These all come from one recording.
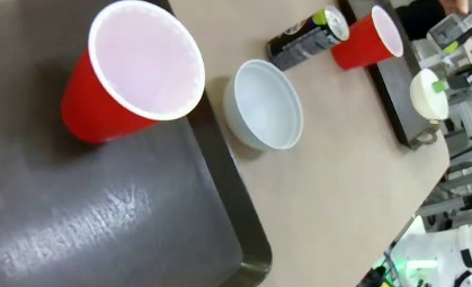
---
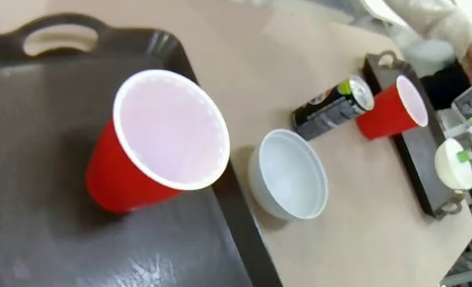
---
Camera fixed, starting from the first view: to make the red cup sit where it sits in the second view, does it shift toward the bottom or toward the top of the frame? toward the bottom
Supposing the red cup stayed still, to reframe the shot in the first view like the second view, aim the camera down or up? up
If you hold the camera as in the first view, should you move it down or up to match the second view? up
